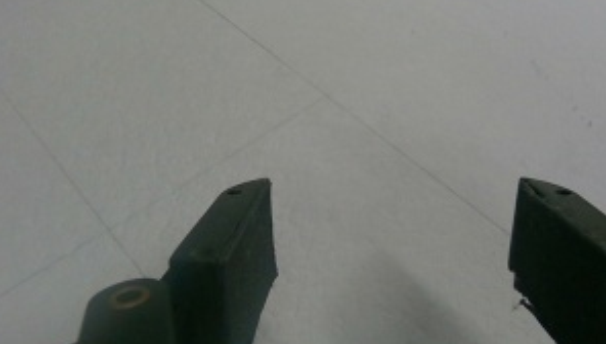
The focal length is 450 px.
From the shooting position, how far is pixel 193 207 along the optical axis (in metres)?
0.152

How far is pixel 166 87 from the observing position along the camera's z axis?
0.614 ft

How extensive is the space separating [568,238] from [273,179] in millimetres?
103

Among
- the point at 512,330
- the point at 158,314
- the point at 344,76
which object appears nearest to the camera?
the point at 158,314

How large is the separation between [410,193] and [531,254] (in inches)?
2.75

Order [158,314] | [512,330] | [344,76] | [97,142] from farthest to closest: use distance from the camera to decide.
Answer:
[344,76] → [97,142] → [512,330] → [158,314]

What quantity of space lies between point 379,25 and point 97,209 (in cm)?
14.6

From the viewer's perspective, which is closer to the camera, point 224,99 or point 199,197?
point 199,197

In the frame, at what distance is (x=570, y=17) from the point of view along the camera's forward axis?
0.719ft

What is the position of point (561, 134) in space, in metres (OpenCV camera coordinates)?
(0.105, -0.016, 0.170)

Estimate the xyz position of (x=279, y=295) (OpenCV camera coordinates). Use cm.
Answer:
(-0.7, 3.7, 13.2)

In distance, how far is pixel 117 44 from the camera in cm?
20.4

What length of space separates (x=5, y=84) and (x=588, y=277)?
0.685 feet

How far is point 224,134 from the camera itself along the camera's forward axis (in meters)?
0.172

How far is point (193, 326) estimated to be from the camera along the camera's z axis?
0.072 meters

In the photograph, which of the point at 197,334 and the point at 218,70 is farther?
the point at 218,70

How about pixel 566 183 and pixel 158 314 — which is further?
pixel 566 183

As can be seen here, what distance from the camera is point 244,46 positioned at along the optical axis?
0.203 metres

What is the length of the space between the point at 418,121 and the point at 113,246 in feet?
0.383

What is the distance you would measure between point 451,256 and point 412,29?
0.121m

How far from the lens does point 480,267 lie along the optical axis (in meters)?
0.136

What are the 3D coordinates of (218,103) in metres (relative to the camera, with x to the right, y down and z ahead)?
(-0.033, -0.027, 0.181)

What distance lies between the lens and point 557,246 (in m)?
0.076
